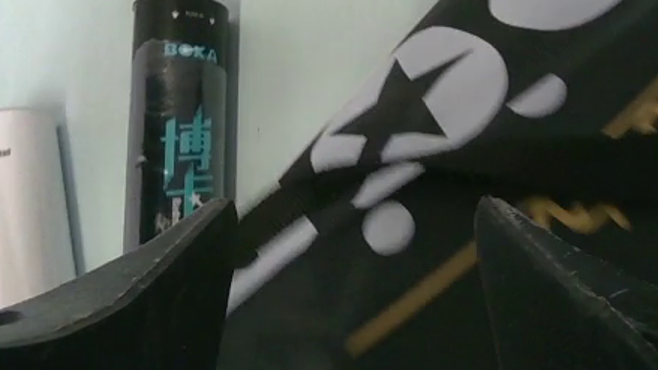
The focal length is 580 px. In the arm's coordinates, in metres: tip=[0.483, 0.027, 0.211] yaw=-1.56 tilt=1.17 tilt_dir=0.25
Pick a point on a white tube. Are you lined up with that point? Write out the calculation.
White tube: pixel (26, 261)
Going straight down, the gripper lands at: (534, 231)
Offset right in the image ≈ -0.389 m
Offset up in the image ≈ -0.013 m
Image right, in the arm's axes = (cos(yaw), sin(yaw)) = (cos(-1.56), sin(-1.56)) = (0.011, -1.000)
Image up, in the arm's axes = (-sin(yaw), cos(yaw)) = (1.000, 0.011)
Move = offset right × image right + offset up × image up = -0.389 × (0.011, -1.000) + (-0.013) × (1.000, 0.011) = (-0.017, 0.389) m
Target = tip + move = (0.483, 0.027) + (-0.017, 0.389) = (0.466, 0.416) m
Distance to move = √((-0.017)² + 0.389²) = 0.389 m
Lined up (within 0.02 m)? 0.389 ≥ 0.02, so no
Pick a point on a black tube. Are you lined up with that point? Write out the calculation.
Black tube: pixel (179, 69)
Going straight down, the gripper lands at: (534, 231)
Offset right in the image ≈ -0.212 m
Offset up in the image ≈ 0.112 m
Image right, in the arm's axes = (cos(yaw), sin(yaw)) = (cos(-1.56), sin(-1.56)) = (0.011, -1.000)
Image up, in the arm's axes = (-sin(yaw), cos(yaw)) = (1.000, 0.011)
Move = offset right × image right + offset up × image up = -0.212 × (0.011, -1.000) + 0.112 × (1.000, 0.011) = (0.110, 0.213) m
Target = tip + move = (0.483, 0.027) + (0.110, 0.213) = (0.593, 0.240) m
Distance to move = √(0.110² + 0.213²) = 0.240 m
Lined up (within 0.02 m)? 0.240 ≥ 0.02, so no
